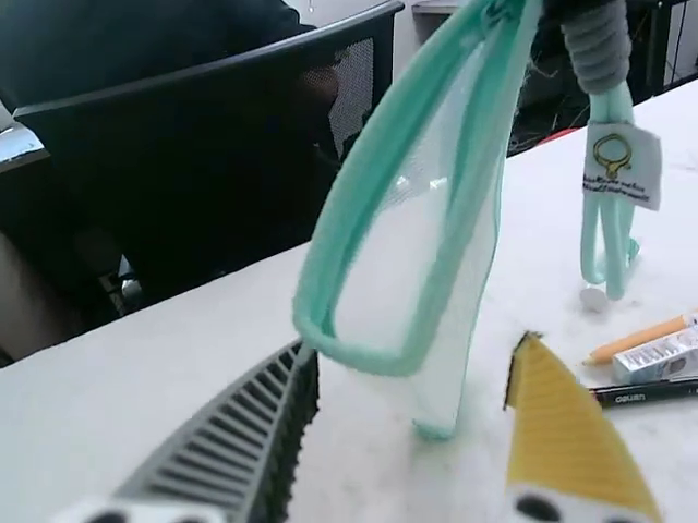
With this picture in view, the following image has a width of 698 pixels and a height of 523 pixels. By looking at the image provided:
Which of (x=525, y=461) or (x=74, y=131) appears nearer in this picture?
(x=525, y=461)

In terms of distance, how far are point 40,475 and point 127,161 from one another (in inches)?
14.58

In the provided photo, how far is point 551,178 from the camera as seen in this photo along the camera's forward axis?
541mm

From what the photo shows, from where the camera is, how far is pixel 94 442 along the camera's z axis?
36.7 cm

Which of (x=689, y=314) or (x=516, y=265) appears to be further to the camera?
(x=516, y=265)

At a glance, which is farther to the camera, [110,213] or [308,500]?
[110,213]

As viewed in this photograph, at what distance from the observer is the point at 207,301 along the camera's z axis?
0.50 metres

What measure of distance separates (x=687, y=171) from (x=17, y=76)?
80.4cm

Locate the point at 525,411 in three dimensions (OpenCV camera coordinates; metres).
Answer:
(0.037, 0.032, 0.104)

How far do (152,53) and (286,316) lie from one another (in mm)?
452

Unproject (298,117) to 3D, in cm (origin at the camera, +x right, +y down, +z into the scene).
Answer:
(-6.6, -19.1, 65.2)

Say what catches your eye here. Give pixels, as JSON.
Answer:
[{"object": "black mesh chair", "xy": [195, 143]}, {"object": "pouch", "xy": [404, 217]}]

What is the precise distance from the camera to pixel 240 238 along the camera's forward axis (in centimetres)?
73.3

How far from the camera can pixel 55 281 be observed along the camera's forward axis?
5.094 feet

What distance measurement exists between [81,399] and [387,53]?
57.2cm

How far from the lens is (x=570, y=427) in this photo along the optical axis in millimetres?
96

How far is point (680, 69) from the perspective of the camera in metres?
2.61

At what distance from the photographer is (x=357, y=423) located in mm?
322
